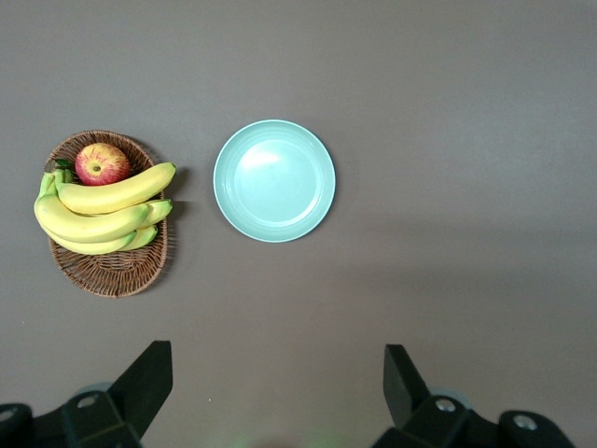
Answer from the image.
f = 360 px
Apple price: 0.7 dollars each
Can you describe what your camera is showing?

A wicker basket holding bananas and an apple sits beside a light turquoise plate on a plain gray surface, with black gripper fingers at the bottom edge.

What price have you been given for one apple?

0.7 dollars

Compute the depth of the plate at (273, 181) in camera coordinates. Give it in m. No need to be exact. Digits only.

0.60

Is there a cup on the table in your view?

No

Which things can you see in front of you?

Bananas, an apple, a wicker basket, a plate

